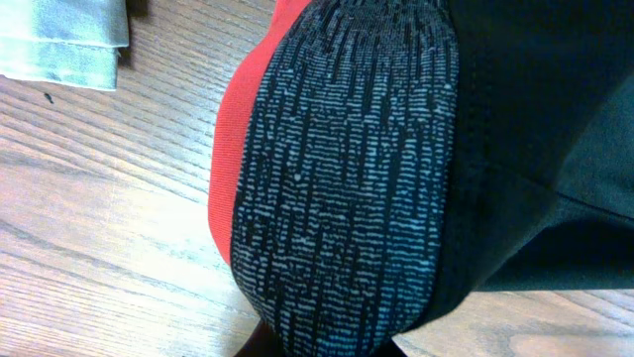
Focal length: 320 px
Distance of the surface at x=530, y=253 from the lens? In inches, please. Roughly is fine.

7 in

Depth estimate for the surface at x=395, y=51, please. In inches, please. Roughly is fine.

3 in

What's the length of the vector from the surface at x=309, y=276 to the surface at x=530, y=253? In inches, please. Roughly is fine.

7 in

From the surface at x=374, y=97, how far is the surface at x=543, y=245? In inches, please. Roughly is fine.

7 in

Farther one, the surface at x=309, y=276 or the surface at x=543, y=245?

the surface at x=543, y=245

Give the depth of the surface at x=291, y=127 relative to the camera. In inches, please. Roughly is fine.

3 in

How much distance separates the camera from the surface at x=374, y=97? In inches, please. Roughly is fine.

3 in

How far into the scene is the surface at x=430, y=80, counting from the camera? In inches, please. Roughly is fine.

3 in

